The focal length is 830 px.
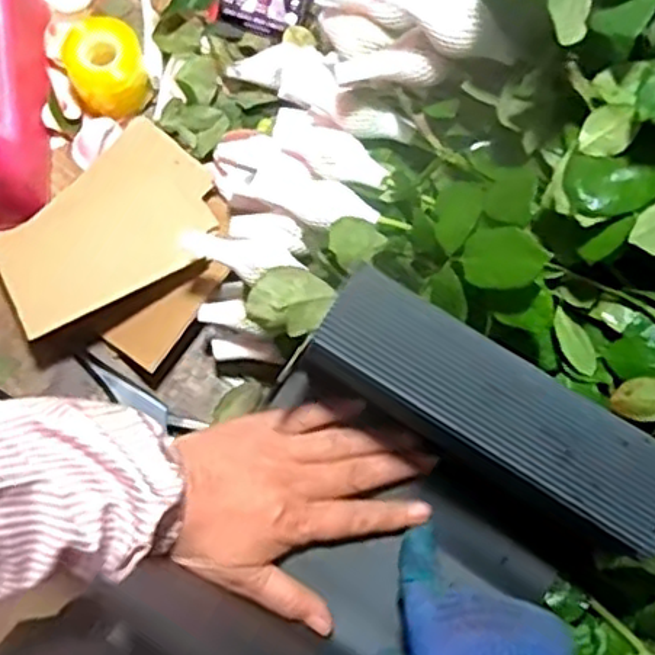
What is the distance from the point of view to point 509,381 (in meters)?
0.464

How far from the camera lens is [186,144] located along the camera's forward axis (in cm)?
65.8

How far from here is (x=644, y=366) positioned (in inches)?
18.97

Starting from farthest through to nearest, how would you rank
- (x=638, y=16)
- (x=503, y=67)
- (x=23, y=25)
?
(x=23, y=25) → (x=503, y=67) → (x=638, y=16)

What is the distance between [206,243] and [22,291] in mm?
151

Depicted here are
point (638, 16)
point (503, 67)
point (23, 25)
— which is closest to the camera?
point (638, 16)

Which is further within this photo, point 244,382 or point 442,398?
point 244,382

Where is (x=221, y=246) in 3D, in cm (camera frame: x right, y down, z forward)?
(-6.9, -5.4, 53.7)

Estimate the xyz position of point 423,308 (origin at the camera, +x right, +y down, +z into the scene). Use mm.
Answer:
(53, -11, 465)

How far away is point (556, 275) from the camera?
0.480 m

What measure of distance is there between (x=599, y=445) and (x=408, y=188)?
0.183 metres

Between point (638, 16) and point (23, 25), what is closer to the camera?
point (638, 16)

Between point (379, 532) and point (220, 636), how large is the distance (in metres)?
0.113

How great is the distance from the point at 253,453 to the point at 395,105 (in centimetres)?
23.3

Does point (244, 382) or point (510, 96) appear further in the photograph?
point (244, 382)

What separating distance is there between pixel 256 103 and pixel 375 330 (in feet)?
0.922

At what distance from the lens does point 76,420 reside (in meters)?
0.447

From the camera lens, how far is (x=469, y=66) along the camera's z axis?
46.7 cm

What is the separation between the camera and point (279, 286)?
48.6 centimetres

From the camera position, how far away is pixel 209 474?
49.4cm

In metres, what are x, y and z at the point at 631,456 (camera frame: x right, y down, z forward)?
(0.162, 0.068, 0.457)

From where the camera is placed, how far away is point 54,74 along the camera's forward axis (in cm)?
65.6

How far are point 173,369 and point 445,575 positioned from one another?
0.249 m
